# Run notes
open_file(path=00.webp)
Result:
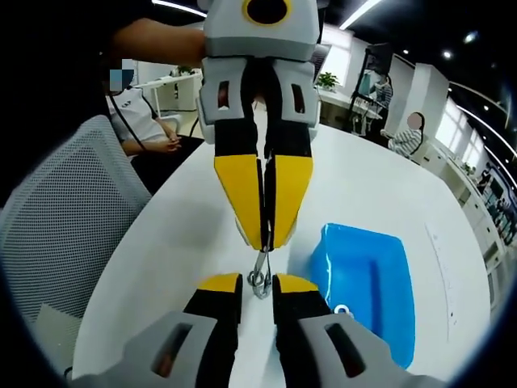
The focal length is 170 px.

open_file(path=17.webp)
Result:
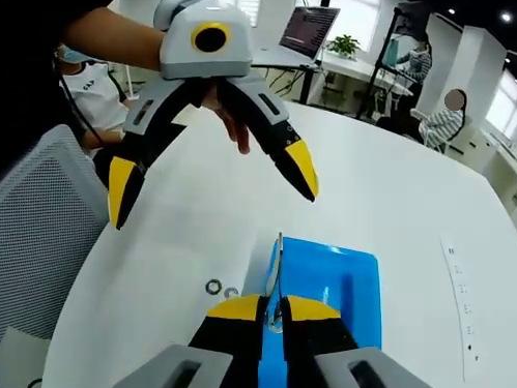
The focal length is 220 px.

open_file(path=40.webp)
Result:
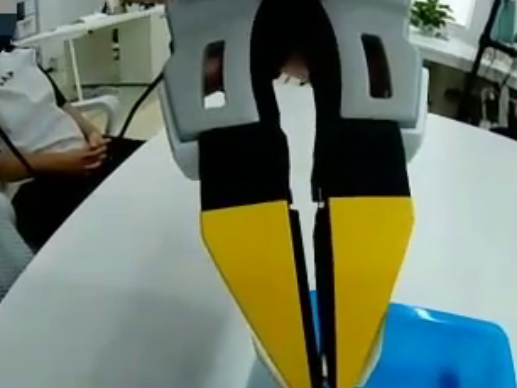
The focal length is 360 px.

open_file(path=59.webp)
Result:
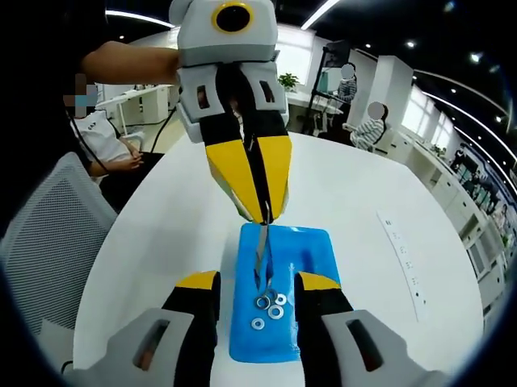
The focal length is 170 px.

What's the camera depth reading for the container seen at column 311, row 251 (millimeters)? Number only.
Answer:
242
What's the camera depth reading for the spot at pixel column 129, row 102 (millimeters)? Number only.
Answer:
2371
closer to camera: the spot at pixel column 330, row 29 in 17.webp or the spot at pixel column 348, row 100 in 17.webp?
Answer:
spot at pixel column 330, row 29 in 17.webp
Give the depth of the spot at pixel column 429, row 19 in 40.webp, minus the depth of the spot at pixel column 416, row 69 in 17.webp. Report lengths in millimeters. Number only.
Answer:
1079
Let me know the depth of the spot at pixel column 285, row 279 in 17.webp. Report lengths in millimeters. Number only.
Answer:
246
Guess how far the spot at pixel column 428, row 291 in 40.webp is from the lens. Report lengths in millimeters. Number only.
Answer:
251
